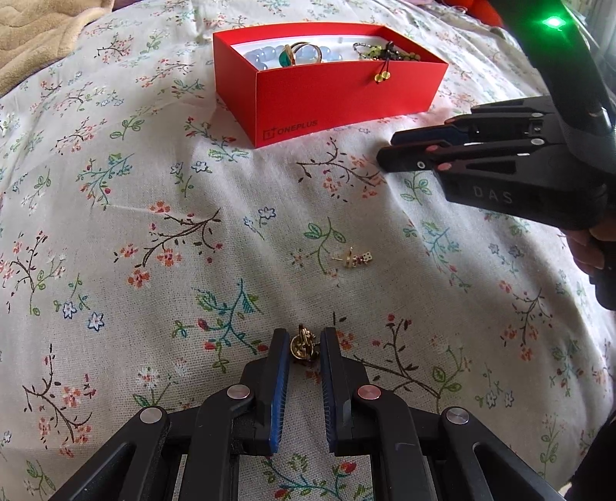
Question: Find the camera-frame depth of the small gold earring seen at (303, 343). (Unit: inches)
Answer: approximately 4.6 in

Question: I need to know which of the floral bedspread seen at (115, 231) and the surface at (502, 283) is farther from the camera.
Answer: the surface at (502, 283)

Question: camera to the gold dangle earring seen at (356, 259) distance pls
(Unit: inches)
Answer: approximately 5.6 in

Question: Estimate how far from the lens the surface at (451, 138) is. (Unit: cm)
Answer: approximately 15.3 cm

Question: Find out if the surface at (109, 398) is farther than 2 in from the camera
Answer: yep

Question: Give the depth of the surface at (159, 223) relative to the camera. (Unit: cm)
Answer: approximately 13.3 cm

